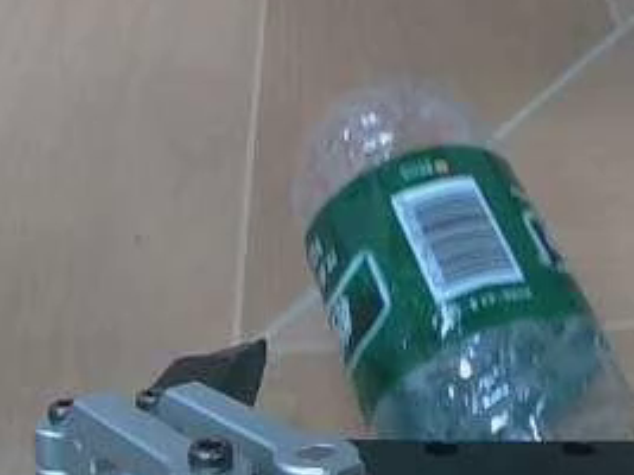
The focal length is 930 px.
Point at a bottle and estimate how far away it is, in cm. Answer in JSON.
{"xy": [471, 340], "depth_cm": 19.4}
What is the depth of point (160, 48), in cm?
35.7
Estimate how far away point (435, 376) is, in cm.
19.3
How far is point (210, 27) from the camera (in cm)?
36.7
